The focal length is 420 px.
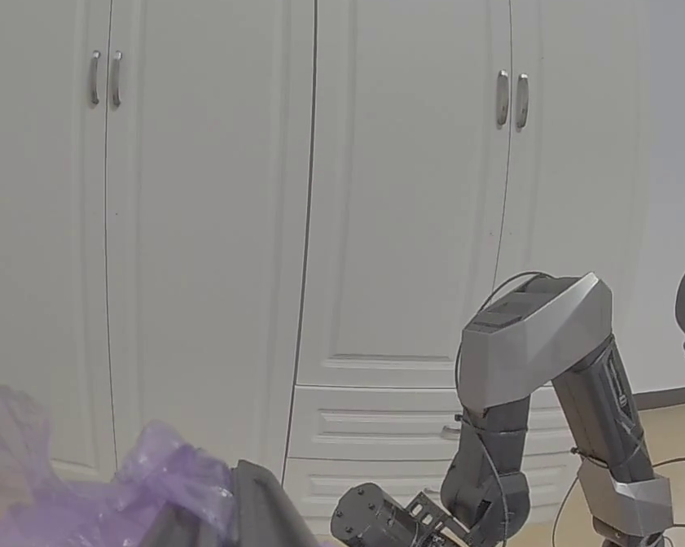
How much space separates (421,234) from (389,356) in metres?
0.26

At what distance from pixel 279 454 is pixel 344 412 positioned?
175 mm

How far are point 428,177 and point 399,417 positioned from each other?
19.90 inches

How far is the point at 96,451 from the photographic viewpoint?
83.7 cm

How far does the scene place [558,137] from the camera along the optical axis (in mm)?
853

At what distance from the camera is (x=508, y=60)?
79.6 centimetres

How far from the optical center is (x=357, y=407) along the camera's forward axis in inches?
35.54

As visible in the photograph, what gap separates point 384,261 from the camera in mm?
839

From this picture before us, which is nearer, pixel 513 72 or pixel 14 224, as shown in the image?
pixel 14 224

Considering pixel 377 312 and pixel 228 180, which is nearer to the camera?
pixel 228 180

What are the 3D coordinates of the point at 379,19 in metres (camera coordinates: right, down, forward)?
(0.091, -0.471, 0.732)

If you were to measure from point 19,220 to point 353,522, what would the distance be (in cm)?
82.6

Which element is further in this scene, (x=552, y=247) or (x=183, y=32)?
(x=552, y=247)

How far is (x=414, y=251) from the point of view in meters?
0.85

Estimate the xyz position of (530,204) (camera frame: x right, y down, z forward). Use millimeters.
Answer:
(395, -136, 871)

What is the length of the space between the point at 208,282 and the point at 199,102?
0.35m

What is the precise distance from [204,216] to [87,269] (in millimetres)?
271

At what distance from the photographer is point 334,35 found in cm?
72.3

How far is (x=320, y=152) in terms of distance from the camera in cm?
76.7

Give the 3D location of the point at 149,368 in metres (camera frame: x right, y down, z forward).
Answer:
(-0.395, 0.206, 0.809)

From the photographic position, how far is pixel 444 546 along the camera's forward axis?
12.42 inches
